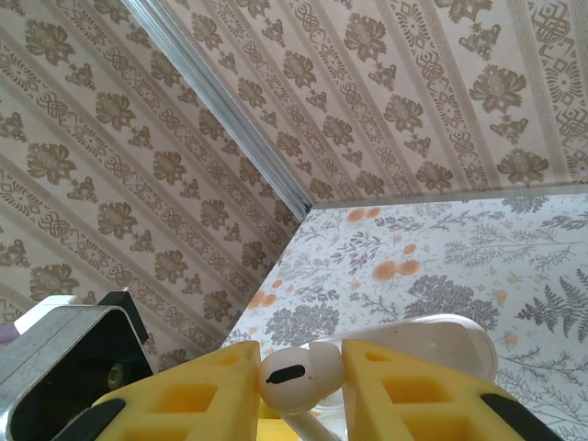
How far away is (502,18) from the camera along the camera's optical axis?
414mm

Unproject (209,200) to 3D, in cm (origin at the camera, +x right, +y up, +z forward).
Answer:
(-18.5, 4.2, 76.7)

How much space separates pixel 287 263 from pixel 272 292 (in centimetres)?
7.3

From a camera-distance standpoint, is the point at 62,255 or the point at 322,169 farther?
the point at 322,169

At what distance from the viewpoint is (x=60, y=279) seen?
0.58m

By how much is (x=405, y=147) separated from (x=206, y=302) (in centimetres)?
50.3

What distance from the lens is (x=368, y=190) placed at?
772mm

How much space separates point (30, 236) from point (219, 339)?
40.3 cm

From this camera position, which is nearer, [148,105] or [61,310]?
[61,310]

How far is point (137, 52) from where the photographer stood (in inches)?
26.33

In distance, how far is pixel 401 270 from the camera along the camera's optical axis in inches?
22.20

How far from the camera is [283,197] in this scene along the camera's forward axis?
2.942ft

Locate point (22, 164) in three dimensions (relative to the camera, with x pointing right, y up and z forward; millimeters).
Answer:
(-427, 86, 552)

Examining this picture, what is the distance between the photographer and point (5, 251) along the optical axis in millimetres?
537

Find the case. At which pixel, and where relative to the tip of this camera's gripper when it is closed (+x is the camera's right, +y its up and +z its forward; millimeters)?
[442,335], offset (39, 4, 4)

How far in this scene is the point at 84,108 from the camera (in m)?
0.61

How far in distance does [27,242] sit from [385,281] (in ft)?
1.85

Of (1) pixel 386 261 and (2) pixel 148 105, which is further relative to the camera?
(2) pixel 148 105
